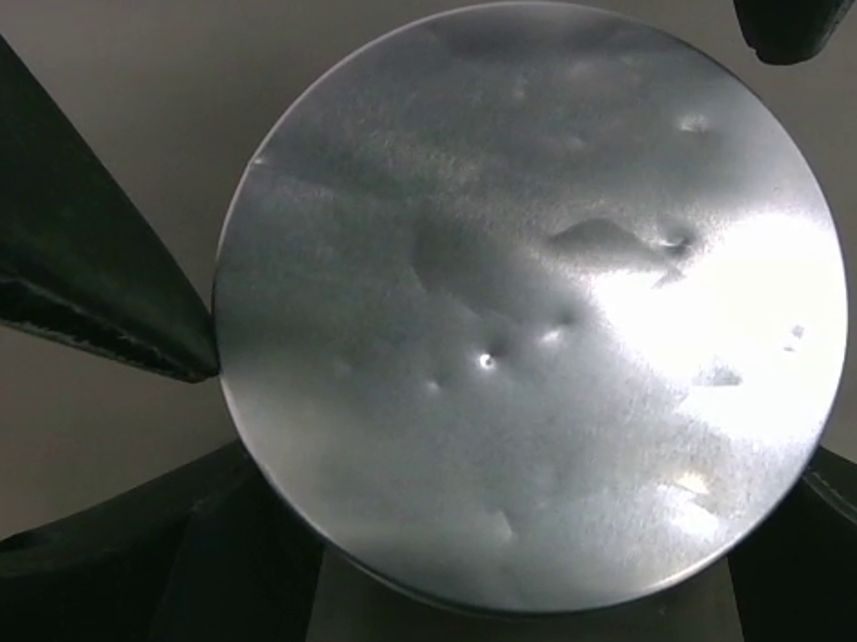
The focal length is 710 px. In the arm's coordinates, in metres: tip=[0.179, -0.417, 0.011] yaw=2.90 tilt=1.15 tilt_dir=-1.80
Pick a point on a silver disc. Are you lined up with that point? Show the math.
Silver disc: at (532, 280)
Going straight down, the gripper lands at: (523, 410)
Offset right in the image ≈ 0.003 m
Offset up in the image ≈ 0.007 m
Image right, in the arm's axes = (cos(yaw), sin(yaw)) = (cos(2.90), sin(2.90)) = (-0.971, 0.239)
Image up, in the arm's axes = (-sin(yaw), cos(yaw)) = (-0.239, -0.971)
Move = offset right * image right + offset up * image up = 0.003 * (-0.971, 0.239) + 0.007 * (-0.239, -0.971) = (-0.005, -0.006) m
Target = tip + move = (0.179, -0.417) + (-0.005, -0.006) = (0.174, -0.423) m
Length of the move = sqrt((-0.005)^2 + (-0.006)^2) = 0.008 m
Lined up (within 0.02 m)? 0.008 < 0.02, so yes
